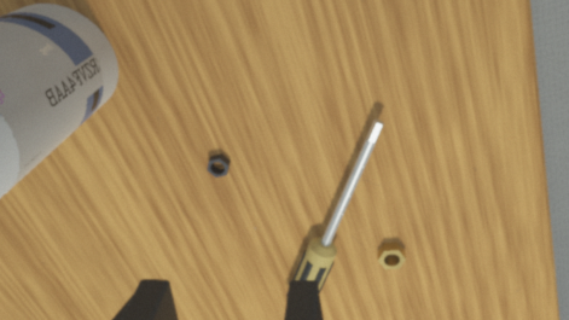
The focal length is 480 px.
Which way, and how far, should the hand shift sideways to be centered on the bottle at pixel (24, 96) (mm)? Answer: Maybe 77 mm left.
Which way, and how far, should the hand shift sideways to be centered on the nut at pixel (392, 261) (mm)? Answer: Maybe 50 mm right.
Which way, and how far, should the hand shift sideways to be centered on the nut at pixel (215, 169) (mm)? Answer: Maybe 38 mm left.
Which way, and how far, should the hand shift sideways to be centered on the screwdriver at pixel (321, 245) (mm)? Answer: Maybe 13 mm right.
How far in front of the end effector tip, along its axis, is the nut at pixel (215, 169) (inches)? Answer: It's 4.8 in.
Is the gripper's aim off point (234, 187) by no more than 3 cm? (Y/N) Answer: N
